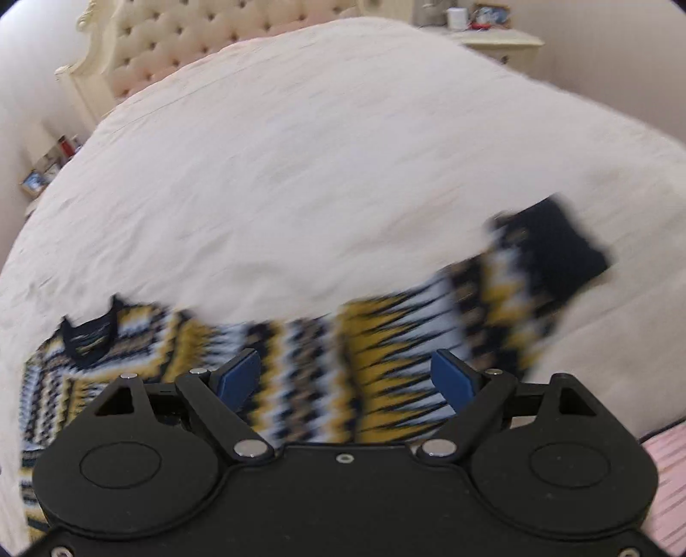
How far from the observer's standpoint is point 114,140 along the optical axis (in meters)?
0.826

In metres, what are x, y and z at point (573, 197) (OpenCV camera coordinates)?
(0.171, -0.065, 0.194)

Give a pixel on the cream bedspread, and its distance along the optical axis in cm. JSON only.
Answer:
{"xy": [322, 171], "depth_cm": 43.2}

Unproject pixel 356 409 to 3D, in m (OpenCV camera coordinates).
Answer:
(0.005, 0.092, 0.219)

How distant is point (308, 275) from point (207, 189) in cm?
29.7

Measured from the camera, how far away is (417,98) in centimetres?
50.5

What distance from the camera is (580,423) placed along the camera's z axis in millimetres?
55

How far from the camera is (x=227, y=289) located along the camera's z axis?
34.0 centimetres

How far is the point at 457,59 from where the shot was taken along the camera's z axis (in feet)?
1.926

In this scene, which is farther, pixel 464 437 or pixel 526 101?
pixel 526 101

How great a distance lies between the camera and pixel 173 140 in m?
0.671

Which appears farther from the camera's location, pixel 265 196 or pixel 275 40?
pixel 275 40

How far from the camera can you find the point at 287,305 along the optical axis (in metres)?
0.304

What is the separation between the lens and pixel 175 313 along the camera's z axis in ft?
1.087

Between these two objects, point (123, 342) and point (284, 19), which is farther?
point (284, 19)

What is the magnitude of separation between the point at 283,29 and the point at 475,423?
1559mm

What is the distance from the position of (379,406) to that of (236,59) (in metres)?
1.266

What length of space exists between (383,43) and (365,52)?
0.318 ft
